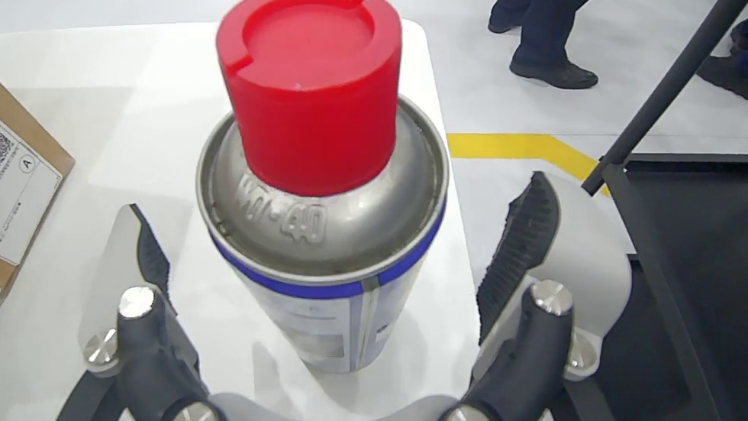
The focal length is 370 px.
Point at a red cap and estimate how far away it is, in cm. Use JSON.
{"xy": [310, 55], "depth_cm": 5.7}
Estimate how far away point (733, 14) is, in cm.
31.6
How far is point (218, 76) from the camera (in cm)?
34.3
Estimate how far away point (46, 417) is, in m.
0.189
